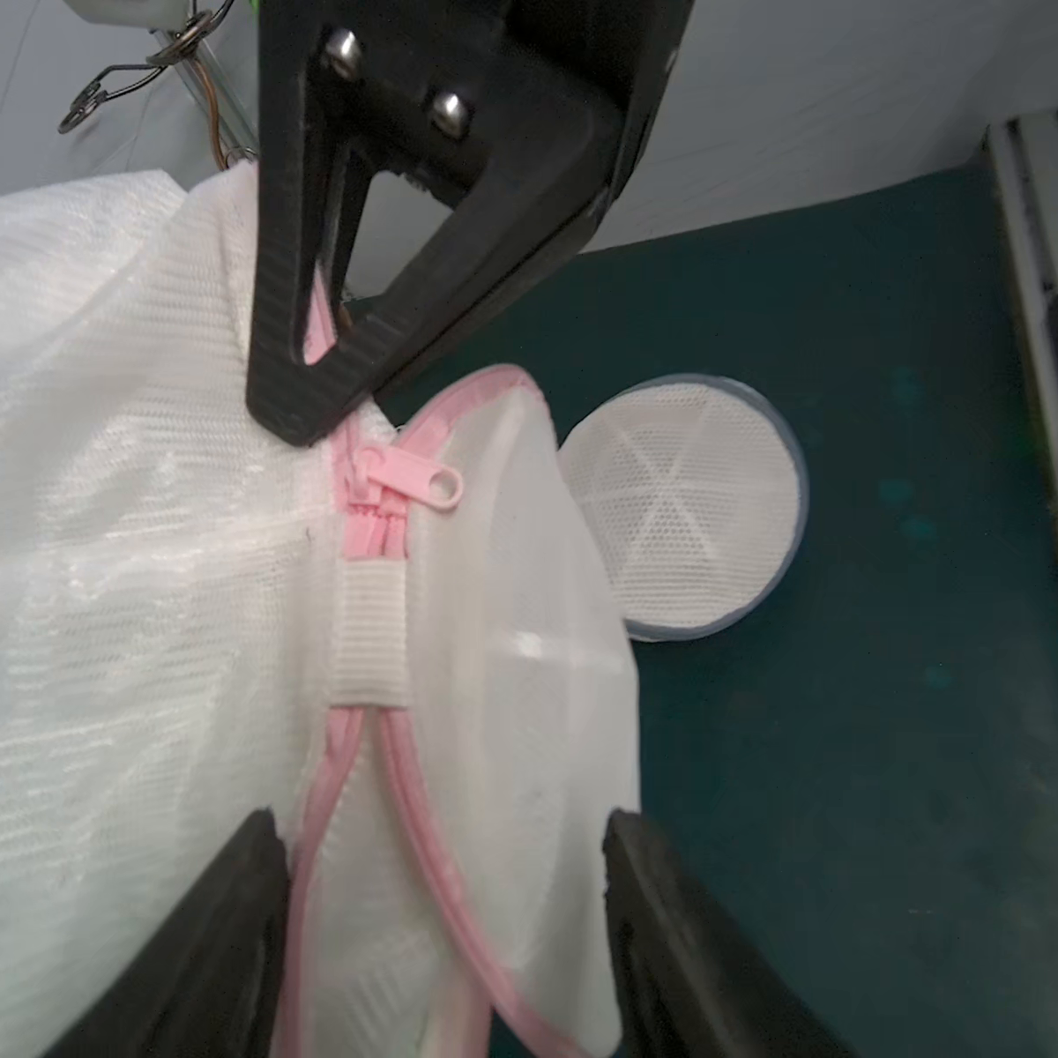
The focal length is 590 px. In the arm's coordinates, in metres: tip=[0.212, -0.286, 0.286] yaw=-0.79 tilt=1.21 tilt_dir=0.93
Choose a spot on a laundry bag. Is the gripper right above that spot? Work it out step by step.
Laundry bag: pixel (18, 622)
Where the gripper would land: (460, 854)
Offset right in the image ≈ -0.061 m
Offset up in the image ≈ 0.028 m
Image right, in the arm's axes = (cos(yaw), sin(yaw)) = (cos(-0.79), sin(-0.79)) = (0.704, -0.710)
Image up, in the arm's axes = (-sin(yaw), cos(yaw)) = (0.710, 0.704)
Move = offset right × image right + offset up × image up = -0.061 × (0.704, -0.710) + 0.028 × (0.710, 0.704) = (-0.023, 0.063) m
Target = tip + move = (0.212, -0.286) + (-0.023, 0.063) = (0.189, -0.223) m
Length of the move = √((-0.023)² + 0.063²) = 0.067 m
Lined up (within 0.02 m)? 0.067 ≥ 0.02, so no
